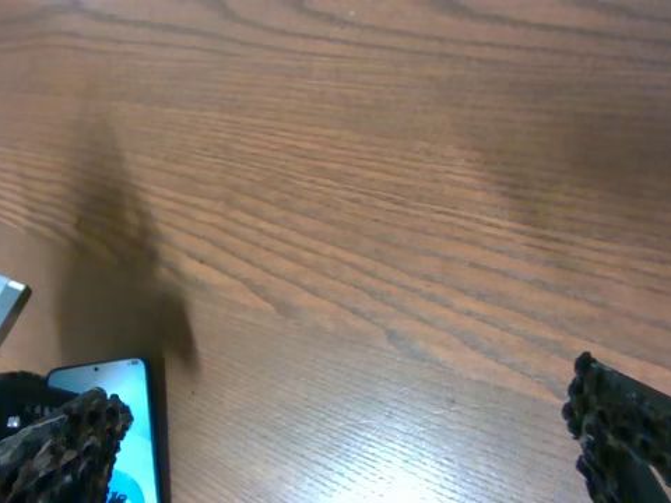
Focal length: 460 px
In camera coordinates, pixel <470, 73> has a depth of 28.9 centimetres.
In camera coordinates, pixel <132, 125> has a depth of 40.3 centimetres.
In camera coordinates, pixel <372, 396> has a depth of 27.9 centimetres.
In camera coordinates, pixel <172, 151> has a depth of 37.8 centimetres.
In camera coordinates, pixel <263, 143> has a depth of 34.3 centimetres.
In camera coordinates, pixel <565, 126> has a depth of 26.2 centimetres.
